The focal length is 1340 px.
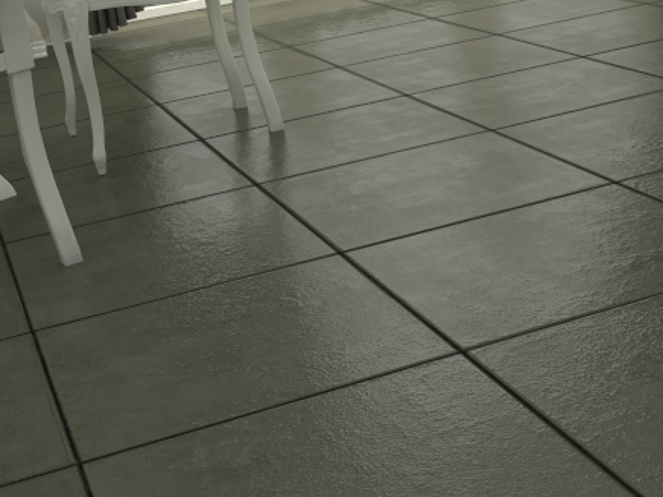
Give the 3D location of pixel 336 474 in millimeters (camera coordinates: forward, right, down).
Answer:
(1791, 8, 288)

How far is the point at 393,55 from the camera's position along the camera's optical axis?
4.51m

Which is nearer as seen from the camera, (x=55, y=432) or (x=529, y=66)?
(x=55, y=432)

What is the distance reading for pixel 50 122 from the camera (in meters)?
4.26

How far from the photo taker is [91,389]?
218 centimetres

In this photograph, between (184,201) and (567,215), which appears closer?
(567,215)

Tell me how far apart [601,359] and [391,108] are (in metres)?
1.85

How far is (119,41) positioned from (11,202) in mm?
2464

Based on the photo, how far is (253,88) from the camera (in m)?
4.31

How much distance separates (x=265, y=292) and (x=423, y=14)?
9.79ft

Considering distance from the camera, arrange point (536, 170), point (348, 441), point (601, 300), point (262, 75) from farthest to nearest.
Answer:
point (262, 75) > point (536, 170) > point (601, 300) > point (348, 441)

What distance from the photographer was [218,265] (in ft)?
8.76

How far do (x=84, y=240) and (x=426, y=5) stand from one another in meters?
2.84

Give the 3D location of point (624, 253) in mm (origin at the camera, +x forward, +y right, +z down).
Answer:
(2387, 519, 9)

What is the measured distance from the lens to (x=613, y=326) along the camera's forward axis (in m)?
2.10

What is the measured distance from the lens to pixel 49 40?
592 centimetres

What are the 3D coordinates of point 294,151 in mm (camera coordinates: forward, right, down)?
(3447, -96, -248)

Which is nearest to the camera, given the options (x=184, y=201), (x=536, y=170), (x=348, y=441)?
(x=348, y=441)

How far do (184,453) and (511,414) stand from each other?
1.48 ft

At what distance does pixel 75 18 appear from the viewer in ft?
11.1

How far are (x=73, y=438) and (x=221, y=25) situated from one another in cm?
212

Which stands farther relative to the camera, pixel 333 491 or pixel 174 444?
pixel 174 444

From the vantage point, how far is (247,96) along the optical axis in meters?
4.20
